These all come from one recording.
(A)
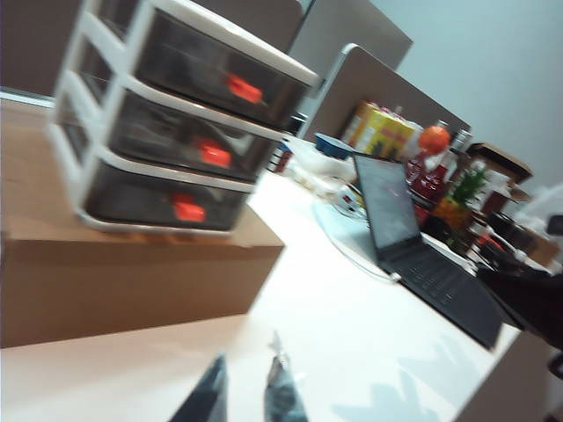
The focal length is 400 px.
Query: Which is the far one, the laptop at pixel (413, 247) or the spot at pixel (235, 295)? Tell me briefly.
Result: The laptop at pixel (413, 247) is further.
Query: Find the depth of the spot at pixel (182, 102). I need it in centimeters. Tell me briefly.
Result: Estimated at 27.1 cm.
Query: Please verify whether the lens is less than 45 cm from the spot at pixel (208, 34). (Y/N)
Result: Y
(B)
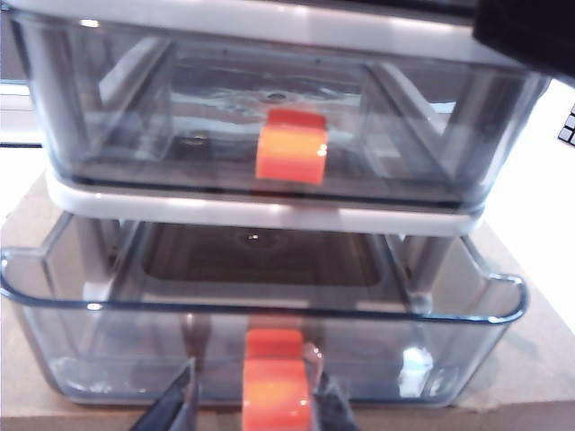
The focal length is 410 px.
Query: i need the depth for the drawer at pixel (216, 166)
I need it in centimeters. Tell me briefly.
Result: Somewhere near 10.4 cm.
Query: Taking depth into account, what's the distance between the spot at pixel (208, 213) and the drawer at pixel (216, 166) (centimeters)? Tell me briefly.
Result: 1.2 cm
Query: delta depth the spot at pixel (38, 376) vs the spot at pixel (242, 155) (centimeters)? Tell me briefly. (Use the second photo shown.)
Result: Close to 2.1 cm.
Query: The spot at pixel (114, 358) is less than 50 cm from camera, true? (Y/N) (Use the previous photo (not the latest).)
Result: Y
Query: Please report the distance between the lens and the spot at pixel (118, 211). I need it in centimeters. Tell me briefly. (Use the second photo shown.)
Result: Roughly 10.4 cm from the viewpoint.
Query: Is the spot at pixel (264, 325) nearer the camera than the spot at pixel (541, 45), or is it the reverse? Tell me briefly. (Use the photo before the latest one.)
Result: The spot at pixel (264, 325) is nearer the lens.
